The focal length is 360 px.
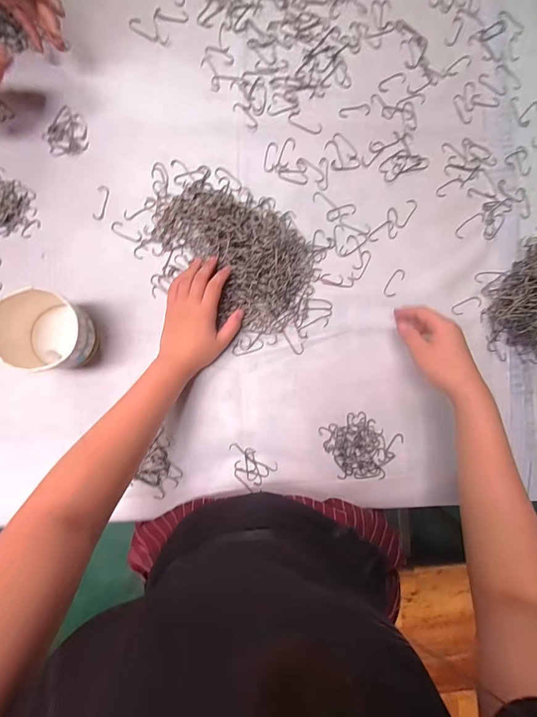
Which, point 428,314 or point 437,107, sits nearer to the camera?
point 428,314

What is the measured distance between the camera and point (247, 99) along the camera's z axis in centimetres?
48.7

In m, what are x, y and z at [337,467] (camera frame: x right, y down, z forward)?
(0.089, 0.140, 0.458)

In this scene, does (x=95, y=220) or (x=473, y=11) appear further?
(x=473, y=11)

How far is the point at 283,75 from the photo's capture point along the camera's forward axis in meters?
0.491

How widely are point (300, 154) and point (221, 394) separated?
0.341 metres

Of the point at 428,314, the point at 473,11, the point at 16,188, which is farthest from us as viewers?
the point at 473,11

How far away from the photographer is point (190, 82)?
1.590ft

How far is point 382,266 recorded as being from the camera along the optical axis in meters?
0.479

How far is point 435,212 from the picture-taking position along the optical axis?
0.488 m

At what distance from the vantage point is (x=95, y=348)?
0.449m

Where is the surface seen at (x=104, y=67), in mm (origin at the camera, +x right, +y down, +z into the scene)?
(-221, -392, 479)

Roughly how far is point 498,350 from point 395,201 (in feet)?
0.795

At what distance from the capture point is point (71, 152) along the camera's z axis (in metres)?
0.468

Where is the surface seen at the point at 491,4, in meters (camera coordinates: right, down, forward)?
(0.322, -0.512, 0.514)

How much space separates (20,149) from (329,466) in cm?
57.9

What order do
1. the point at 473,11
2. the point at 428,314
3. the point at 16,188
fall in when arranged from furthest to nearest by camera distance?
the point at 473,11
the point at 16,188
the point at 428,314

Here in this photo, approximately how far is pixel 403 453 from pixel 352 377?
11.9cm

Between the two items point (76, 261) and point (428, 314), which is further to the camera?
point (76, 261)

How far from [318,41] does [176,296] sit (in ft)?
1.362

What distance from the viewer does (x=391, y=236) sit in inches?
18.97

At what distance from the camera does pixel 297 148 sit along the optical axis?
1.587ft

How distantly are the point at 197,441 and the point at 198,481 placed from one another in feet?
0.166
